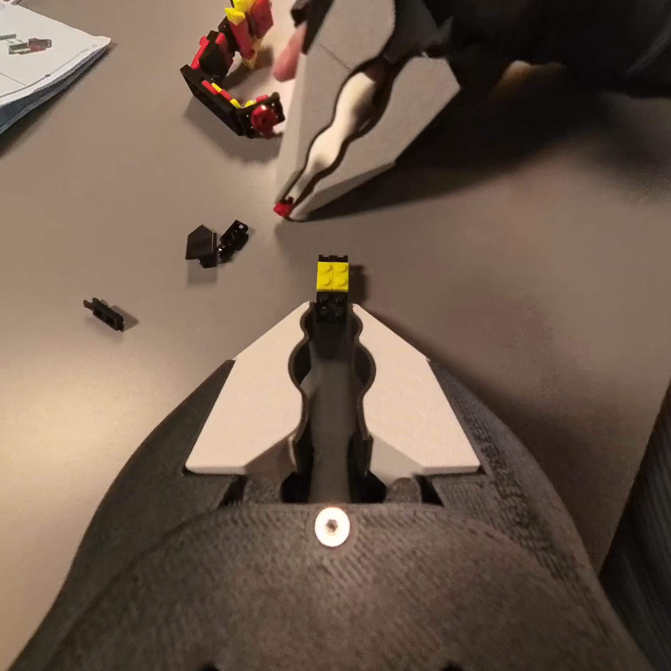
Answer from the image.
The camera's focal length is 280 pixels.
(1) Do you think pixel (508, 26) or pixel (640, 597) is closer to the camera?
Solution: That would be pixel (508, 26).
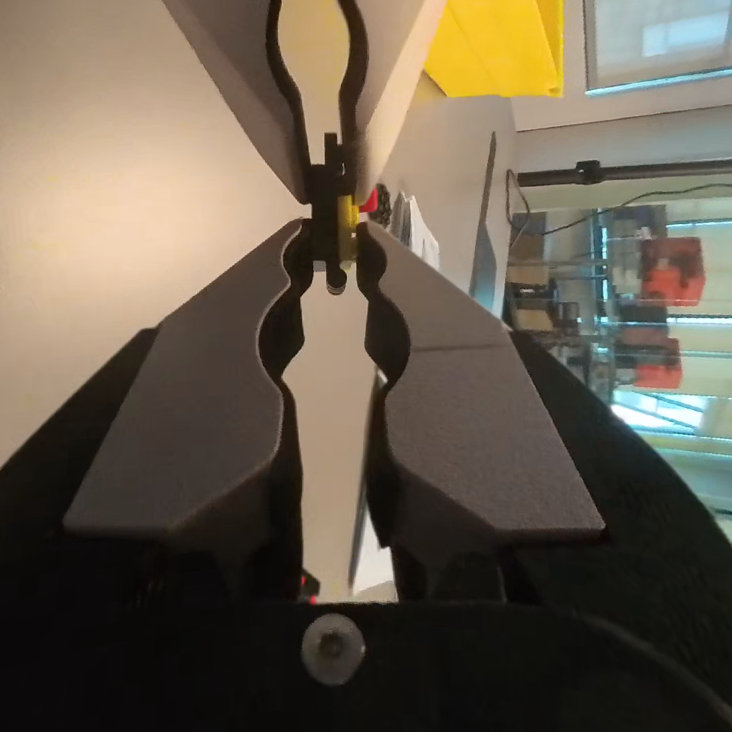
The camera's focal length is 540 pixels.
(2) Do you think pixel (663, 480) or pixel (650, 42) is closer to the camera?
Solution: That would be pixel (663, 480).
